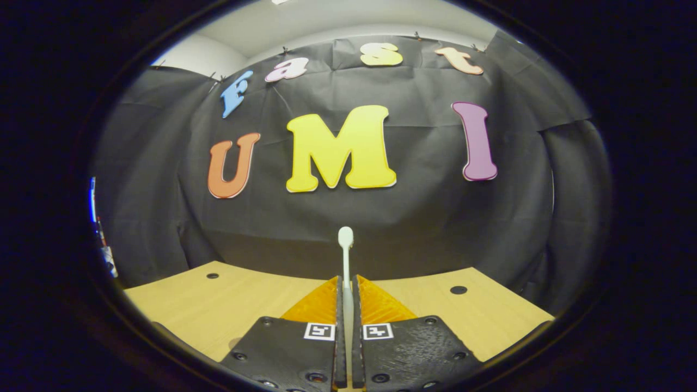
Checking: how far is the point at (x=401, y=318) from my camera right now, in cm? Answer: roughly 7.0 centimetres
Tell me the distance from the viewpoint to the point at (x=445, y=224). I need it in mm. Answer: roughly 469 millimetres
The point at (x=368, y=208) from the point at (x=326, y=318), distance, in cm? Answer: roughly 43.0 centimetres
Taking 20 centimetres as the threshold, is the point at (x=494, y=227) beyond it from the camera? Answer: yes
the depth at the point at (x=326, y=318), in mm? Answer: roughly 73 millimetres
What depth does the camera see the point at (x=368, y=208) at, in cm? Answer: roughly 49.4 centimetres
